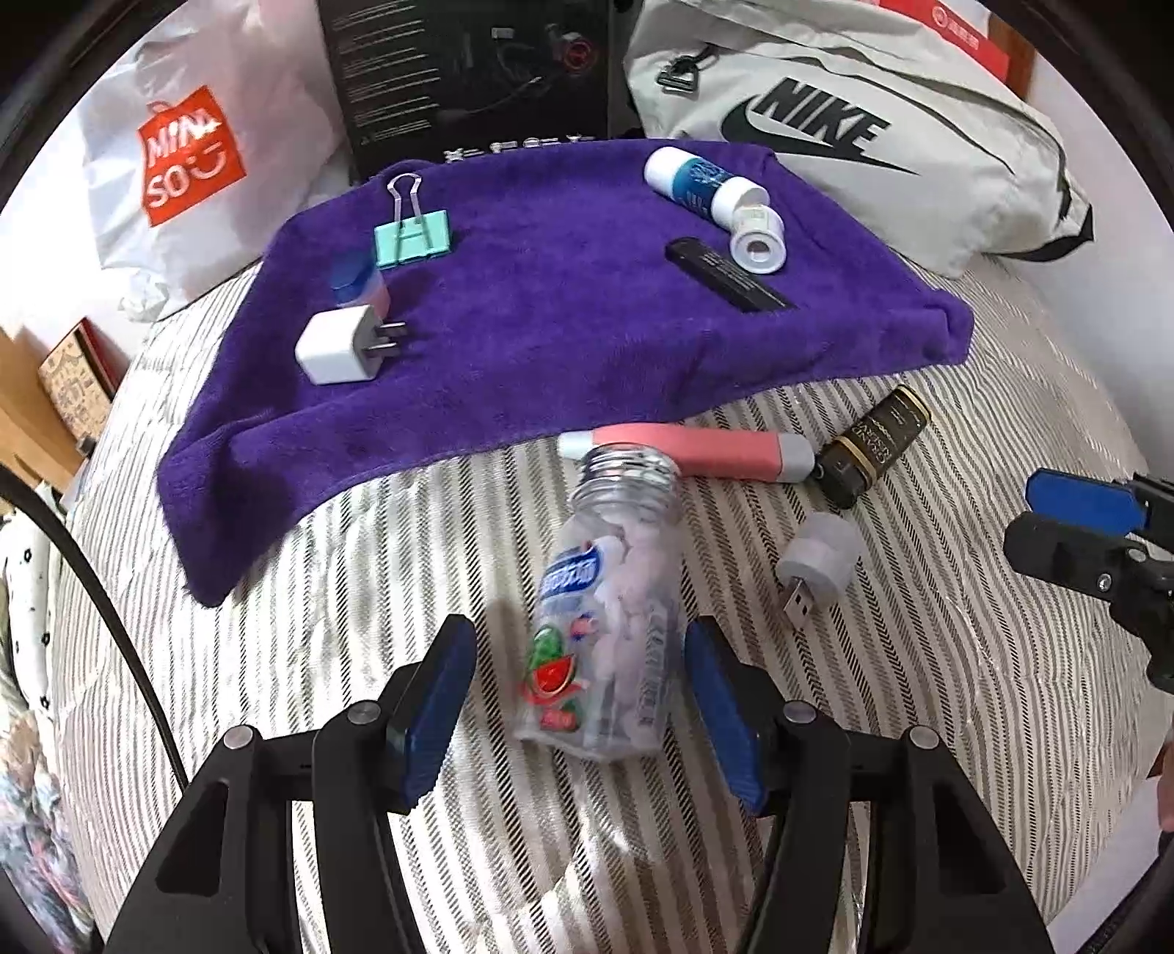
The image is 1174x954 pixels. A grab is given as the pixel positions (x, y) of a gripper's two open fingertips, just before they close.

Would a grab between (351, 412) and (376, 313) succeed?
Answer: No

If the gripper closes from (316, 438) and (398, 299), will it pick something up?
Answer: No

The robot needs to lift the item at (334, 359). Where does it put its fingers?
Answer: [[292, 376], [440, 341]]

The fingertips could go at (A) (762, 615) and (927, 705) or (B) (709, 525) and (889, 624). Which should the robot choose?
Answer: B

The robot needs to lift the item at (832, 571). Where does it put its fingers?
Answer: [[744, 543], [861, 607]]

